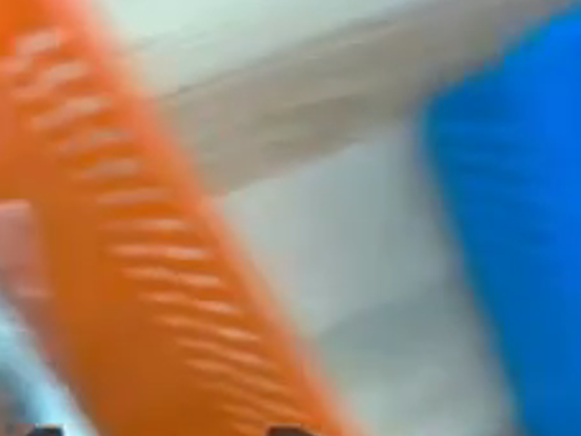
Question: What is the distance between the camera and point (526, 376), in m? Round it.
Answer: The depth is 0.24 m.

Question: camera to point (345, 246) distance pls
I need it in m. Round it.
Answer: About 0.23 m from the camera.

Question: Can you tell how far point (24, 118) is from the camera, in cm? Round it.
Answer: Somewhere near 19 cm.

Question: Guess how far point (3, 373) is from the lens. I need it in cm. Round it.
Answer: Depth: 19 cm.

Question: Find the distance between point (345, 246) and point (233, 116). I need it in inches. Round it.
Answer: It's about 2 in.

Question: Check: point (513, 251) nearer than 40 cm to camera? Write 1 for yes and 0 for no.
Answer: 1

